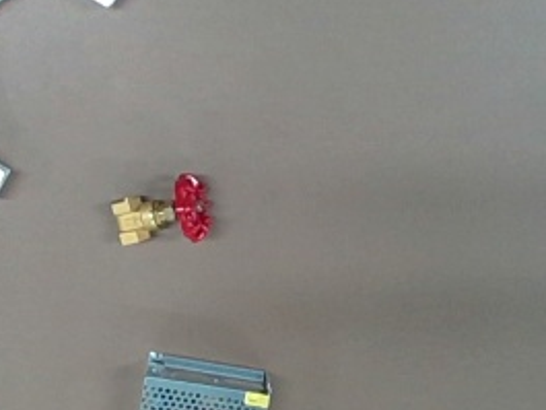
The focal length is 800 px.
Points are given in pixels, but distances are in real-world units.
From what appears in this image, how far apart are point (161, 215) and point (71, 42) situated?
0.496ft

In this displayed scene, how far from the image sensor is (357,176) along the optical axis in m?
0.642

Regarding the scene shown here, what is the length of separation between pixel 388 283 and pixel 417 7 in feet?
0.704

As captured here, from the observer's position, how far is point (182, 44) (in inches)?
24.14

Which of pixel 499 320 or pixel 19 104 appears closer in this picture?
pixel 19 104

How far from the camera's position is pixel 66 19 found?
0.603 metres

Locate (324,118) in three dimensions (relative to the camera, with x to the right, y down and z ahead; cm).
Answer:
(3.8, -6.7, 63.2)

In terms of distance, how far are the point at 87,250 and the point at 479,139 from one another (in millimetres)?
319

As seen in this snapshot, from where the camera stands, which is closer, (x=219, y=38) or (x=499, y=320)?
(x=219, y=38)

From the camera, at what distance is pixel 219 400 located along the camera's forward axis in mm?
622

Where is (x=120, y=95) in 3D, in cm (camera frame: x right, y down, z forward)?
(-12.0, -8.5, 61.5)

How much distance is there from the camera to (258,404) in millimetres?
625

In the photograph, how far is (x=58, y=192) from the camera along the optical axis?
0.623m

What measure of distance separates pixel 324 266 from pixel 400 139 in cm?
11.6

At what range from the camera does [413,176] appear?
64.5 cm

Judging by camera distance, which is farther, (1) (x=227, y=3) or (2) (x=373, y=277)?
(2) (x=373, y=277)

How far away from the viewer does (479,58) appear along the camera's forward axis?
2.085ft

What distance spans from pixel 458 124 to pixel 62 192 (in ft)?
1.026

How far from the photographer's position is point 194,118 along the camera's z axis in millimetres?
623

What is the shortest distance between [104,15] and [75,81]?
0.055m

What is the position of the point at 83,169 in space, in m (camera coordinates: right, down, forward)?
(-0.151, -0.028, 0.622)
